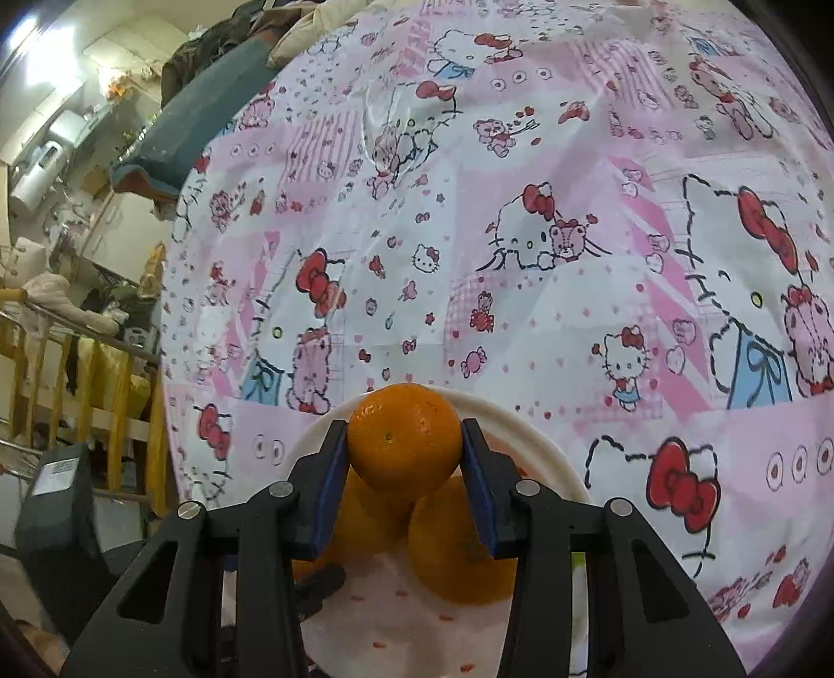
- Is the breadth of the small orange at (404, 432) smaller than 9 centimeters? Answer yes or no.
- Yes
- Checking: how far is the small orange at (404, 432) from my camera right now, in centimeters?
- 10.2 centimeters
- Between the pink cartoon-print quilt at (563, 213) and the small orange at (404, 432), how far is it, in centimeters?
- 15.2 centimeters
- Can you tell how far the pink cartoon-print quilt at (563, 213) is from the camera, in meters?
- 0.160 meters
